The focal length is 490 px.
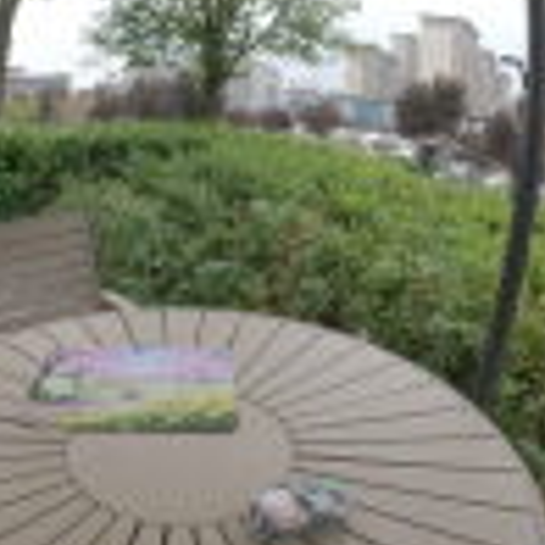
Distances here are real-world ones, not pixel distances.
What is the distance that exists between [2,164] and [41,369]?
11.057 feet

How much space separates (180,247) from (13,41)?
392.6 centimetres

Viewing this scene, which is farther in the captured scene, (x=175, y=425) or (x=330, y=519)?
(x=175, y=425)

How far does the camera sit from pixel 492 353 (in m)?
1.05

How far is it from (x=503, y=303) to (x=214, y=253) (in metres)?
1.89

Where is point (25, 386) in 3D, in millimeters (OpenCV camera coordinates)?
(-333, 139, 583)

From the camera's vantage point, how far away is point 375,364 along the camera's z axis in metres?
0.76

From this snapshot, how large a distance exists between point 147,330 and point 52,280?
59.9cm

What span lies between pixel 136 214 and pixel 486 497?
2621 millimetres

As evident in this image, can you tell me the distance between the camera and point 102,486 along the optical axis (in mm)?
422

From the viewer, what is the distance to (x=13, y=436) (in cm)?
47.6

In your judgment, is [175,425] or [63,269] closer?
[175,425]

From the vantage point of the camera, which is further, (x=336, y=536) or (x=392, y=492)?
(x=392, y=492)

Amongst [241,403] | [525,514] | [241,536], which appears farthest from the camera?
[241,403]

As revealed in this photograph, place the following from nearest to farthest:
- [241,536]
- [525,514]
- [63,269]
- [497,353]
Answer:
1. [241,536]
2. [525,514]
3. [497,353]
4. [63,269]

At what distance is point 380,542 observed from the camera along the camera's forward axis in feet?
1.27

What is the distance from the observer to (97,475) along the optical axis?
1.428 feet

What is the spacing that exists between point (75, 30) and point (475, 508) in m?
6.17

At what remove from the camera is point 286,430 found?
55.3 centimetres

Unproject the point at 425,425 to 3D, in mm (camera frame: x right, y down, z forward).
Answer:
(203, 190, 592)

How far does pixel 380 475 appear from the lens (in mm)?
484

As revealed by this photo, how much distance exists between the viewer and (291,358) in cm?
74.2

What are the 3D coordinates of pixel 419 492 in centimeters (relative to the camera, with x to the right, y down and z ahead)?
(16.1, 22.2, 46.0)
